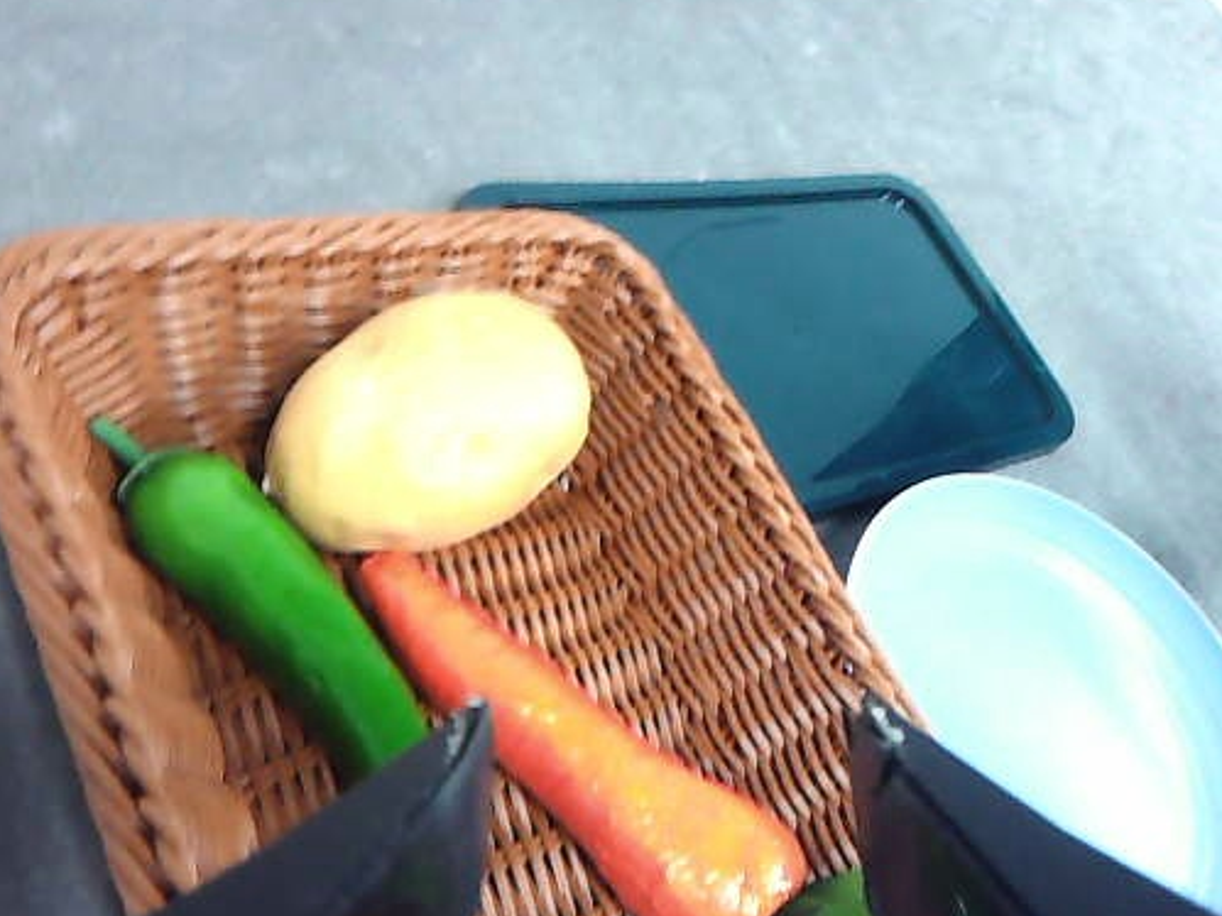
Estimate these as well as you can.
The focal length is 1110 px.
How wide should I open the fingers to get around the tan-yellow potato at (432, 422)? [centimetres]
6.3 centimetres.

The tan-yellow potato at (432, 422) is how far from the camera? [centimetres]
27.9 centimetres.

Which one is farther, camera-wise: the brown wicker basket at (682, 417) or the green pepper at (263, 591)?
The brown wicker basket.

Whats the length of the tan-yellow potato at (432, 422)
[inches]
3.5 inches.

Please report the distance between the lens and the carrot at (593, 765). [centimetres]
27.6 centimetres.

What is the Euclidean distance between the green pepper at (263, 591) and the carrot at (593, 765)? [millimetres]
90 millimetres.

